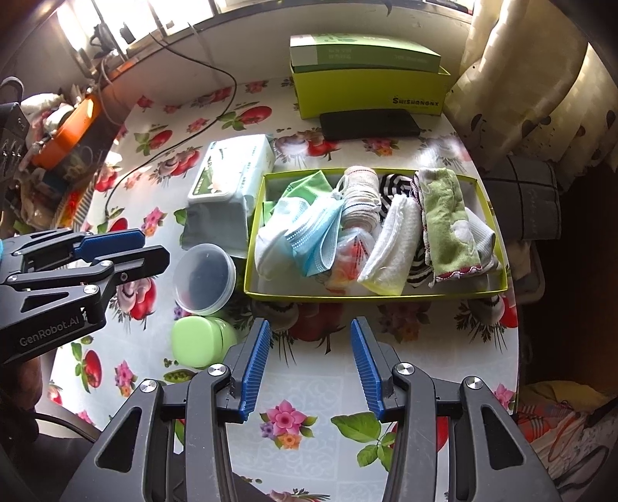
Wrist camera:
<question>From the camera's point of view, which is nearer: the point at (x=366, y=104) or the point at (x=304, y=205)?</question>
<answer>the point at (x=304, y=205)</answer>
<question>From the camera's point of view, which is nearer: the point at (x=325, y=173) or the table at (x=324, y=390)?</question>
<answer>the table at (x=324, y=390)</answer>
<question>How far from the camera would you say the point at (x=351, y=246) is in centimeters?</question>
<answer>approximately 22.0 centimetres</answer>
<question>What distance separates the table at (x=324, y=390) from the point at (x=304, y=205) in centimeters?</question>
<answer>approximately 18.9 centimetres</answer>
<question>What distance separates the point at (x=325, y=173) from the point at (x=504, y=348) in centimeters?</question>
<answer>approximately 30.6 centimetres</answer>
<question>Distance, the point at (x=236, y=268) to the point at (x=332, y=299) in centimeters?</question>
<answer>approximately 10.6 centimetres</answer>
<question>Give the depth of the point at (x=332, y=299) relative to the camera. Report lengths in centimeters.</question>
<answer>approximately 21.8 centimetres</answer>
